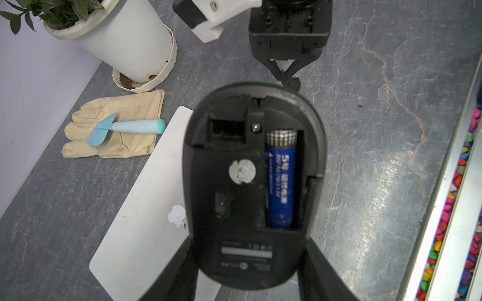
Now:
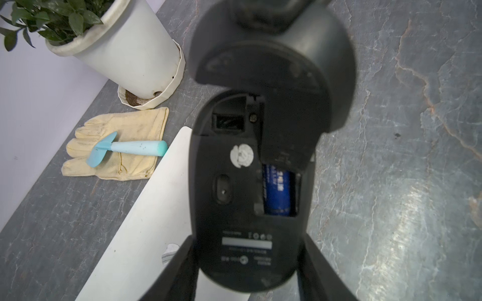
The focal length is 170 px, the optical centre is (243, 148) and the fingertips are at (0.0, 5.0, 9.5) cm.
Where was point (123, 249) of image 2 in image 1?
[132, 214]
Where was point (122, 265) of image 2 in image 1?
[132, 228]
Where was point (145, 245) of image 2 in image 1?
[152, 209]
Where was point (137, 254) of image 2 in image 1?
[145, 217]
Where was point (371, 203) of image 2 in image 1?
[338, 160]
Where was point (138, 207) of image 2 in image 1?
[142, 179]
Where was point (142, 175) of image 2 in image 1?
[144, 151]
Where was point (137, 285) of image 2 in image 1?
[149, 243]
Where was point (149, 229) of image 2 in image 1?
[155, 196]
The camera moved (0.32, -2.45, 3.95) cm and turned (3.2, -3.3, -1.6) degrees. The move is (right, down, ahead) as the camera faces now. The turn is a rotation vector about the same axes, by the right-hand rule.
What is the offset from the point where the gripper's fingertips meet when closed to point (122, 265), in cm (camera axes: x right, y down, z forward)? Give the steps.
Match in image 1: (132, 228)
Lens distortion: small
With the camera's turn undone = (132, 228) rotated by (-3.2, 3.3, 1.6) degrees = (140, 234)
Disparity in y = 234 - 265 = -31 px
Pixels from centre = 234 - 148 = 86 px
Depth = (focal length · move down - pixels from centre · move ahead) / disparity = (170 · (-2.45) - 86 · 3.95) / (-31) = (-416.5 - 339.7) / (-31) = -756.2 / (-31) = 24.4 cm
Right of the camera ≈ -17.5 cm
Down from the camera ≈ 15.8 cm
From the fingertips = (right, down, depth) - fingertips = (-17.5, 15.8, 24.4) - (0.0, 5.0, 9.5) = (-17.5, 10.8, 14.9) cm
If I closed now, would that point be between the fingertips? no
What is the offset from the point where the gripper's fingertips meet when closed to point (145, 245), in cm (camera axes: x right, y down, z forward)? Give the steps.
Match in image 1: (152, 209)
Lens distortion: small
With the camera's turn undone = (152, 209) rotated by (-3.2, 3.3, 1.6) degrees = (161, 216)
Disparity in y = 216 - 245 = -29 px
Pixels from centre = 216 - 148 = 68 px
Depth = (focal length · move down - pixels from centre · move ahead) / disparity = (170 · (-2.45) - 68 · 3.95) / (-29) = (-416.5 - 268.6) / (-29) = -685.1 / (-29) = 23.6 cm
Right of the camera ≈ -13.6 cm
Down from the camera ≈ 12.7 cm
From the fingertips = (right, down, depth) - fingertips = (-13.6, 12.7, 23.6) - (0.0, 5.0, 9.5) = (-13.6, 7.7, 14.1) cm
If I closed now, would that point be between the fingertips? no
